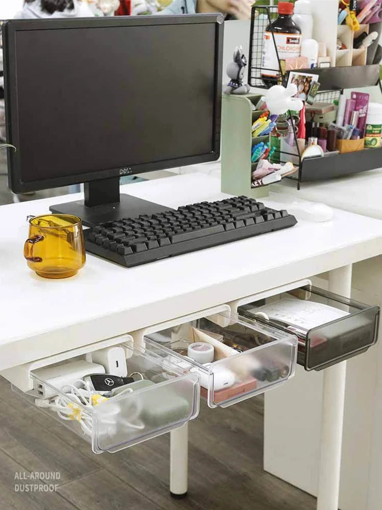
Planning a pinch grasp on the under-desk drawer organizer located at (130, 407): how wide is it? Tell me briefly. Just about 0.5 feet.
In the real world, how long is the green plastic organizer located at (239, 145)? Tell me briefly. 0.6 feet or so.
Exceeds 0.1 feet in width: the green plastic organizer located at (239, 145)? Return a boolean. true
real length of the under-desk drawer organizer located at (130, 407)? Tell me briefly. Roughly 0.7 feet at its longest.
